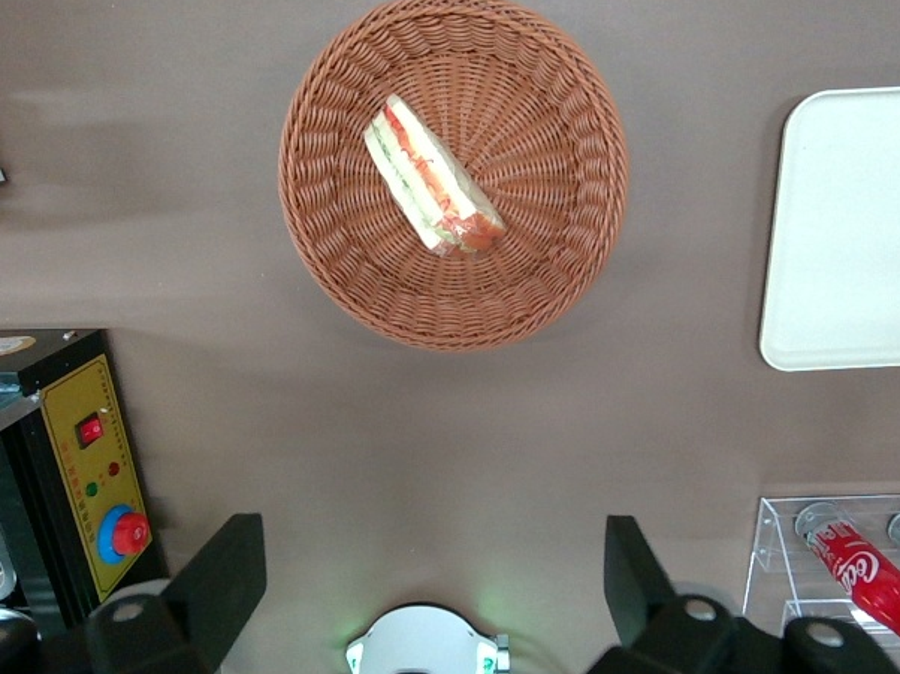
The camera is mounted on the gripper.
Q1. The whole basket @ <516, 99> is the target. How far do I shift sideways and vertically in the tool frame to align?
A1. Right by 44 mm; up by 199 mm.

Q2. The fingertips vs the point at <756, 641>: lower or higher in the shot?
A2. Higher.

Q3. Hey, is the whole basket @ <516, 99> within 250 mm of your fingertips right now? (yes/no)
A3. No.

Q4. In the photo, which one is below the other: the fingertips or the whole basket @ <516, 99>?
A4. The fingertips.

